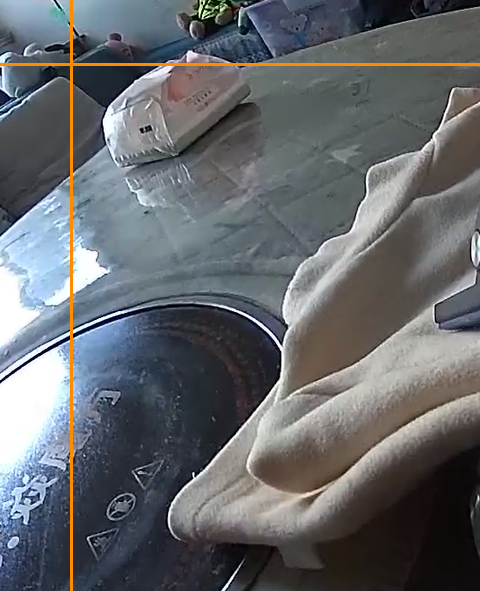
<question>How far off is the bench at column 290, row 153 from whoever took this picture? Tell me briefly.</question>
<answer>Approximately 16.5 in.</answer>
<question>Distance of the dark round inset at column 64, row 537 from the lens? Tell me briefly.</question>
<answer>Its depth is about 8.4 in.</answer>
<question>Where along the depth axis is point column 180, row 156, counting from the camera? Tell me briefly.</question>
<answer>Roughly 21.1 in from the viewpoint.</answer>
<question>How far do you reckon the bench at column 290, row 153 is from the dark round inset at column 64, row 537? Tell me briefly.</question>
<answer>The distance is about 11.4 in.</answer>
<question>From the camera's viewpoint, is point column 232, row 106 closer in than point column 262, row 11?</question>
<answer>yep</answer>
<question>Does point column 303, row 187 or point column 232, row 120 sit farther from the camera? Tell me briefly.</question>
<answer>Point column 232, row 120 is further away.</answer>
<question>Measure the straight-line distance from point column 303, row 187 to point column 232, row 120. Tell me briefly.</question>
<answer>I get 9.1 in.</answer>
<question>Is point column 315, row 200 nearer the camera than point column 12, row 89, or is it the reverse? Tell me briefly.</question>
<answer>Point column 315, row 200.</answer>
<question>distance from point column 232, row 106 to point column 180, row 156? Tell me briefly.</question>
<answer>Somewhere around 3.3 in.</answer>
